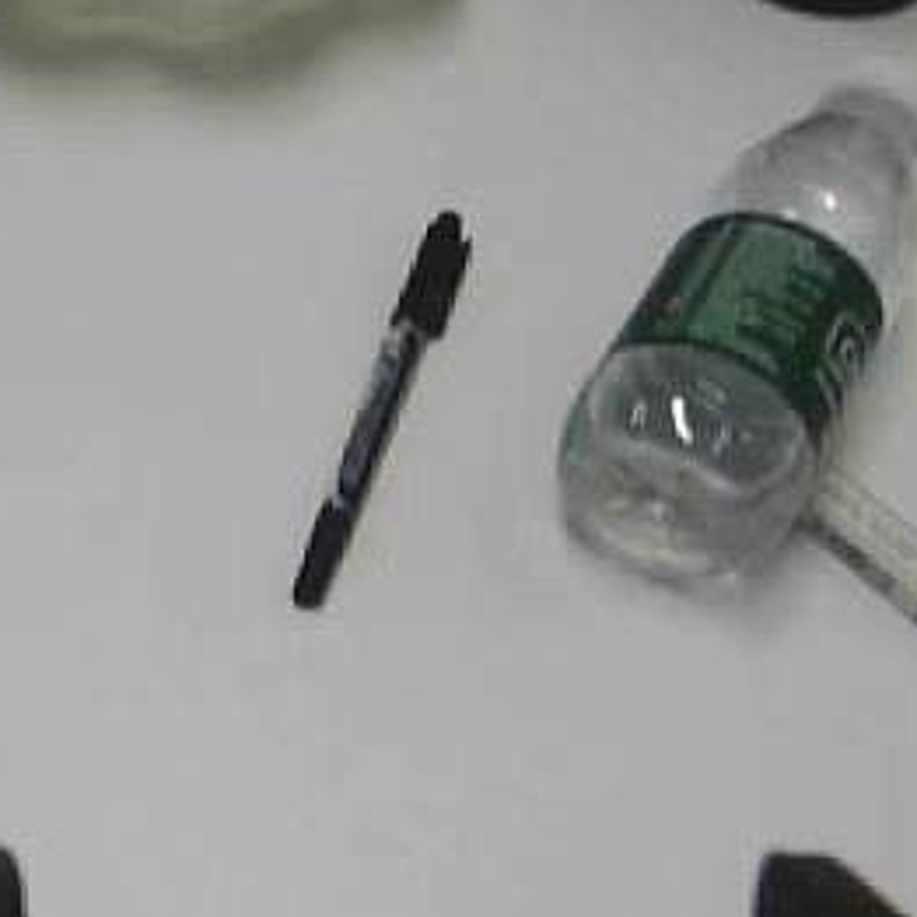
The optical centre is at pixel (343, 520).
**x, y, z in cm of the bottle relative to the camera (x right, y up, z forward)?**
8.4, 2.2, 40.0

